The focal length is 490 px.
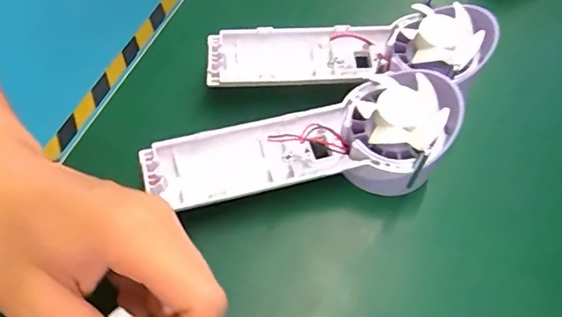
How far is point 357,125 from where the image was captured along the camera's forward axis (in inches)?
11.28

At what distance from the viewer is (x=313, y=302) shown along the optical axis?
0.275m

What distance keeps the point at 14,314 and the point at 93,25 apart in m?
2.148

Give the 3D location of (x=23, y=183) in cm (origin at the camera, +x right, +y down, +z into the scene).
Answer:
(-11.2, 1.1, 21.2)

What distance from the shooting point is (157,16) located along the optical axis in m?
1.387

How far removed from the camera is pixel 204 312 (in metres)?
0.192

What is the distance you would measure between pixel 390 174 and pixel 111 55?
193.1 cm

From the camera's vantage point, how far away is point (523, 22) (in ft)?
1.492

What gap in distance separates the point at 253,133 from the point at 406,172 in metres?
0.088

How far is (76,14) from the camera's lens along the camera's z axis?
214.8 centimetres

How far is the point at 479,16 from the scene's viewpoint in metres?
0.309

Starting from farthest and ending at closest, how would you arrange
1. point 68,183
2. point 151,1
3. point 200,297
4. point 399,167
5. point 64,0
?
point 64,0 > point 151,1 > point 399,167 > point 68,183 > point 200,297

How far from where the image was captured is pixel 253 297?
0.280 m

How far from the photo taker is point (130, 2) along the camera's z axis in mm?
2049

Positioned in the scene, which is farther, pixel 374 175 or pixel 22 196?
pixel 374 175

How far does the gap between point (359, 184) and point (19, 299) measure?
0.601 ft

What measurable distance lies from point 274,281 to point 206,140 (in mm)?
89

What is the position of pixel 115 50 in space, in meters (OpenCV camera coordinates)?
(-0.675, -0.439, 1.991)

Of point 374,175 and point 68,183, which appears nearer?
point 68,183

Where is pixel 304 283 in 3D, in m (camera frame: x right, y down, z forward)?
(0.013, 0.071, 0.277)

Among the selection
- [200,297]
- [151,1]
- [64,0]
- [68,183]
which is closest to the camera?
[200,297]

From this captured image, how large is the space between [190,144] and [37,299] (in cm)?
11.4
